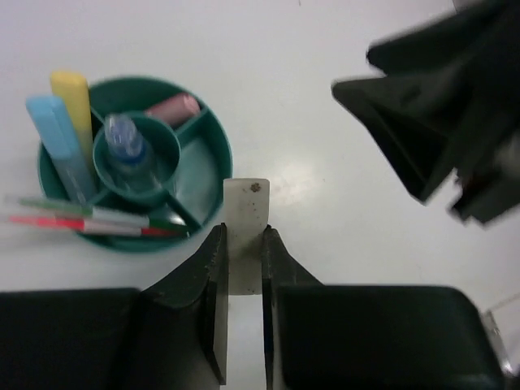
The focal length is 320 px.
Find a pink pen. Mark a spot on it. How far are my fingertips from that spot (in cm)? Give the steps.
Where the fingertips would meet: pixel (248, 234), depth ≈ 14.9 cm
Pink pen: pixel (177, 109), depth ≈ 26.7 cm
Forward = object depth − fingertip depth = 26.7 − 14.9 = 11.8 cm
Right of the fingertips ≈ -6.5 cm
Down from the fingertips ≈ -9.1 cm
Distance = √(forward² + right² + down²) = √(11.8² + (-6.5)² + (-9.1)²) = 16.3 cm
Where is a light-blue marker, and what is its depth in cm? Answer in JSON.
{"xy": [47, 110], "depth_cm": 21.4}
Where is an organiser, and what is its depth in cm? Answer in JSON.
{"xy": [193, 150], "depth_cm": 33.6}
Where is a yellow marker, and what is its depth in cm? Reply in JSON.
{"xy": [69, 85], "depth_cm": 22.1}
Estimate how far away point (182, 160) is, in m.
0.333
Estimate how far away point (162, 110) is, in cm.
26.9
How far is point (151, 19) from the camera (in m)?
0.370
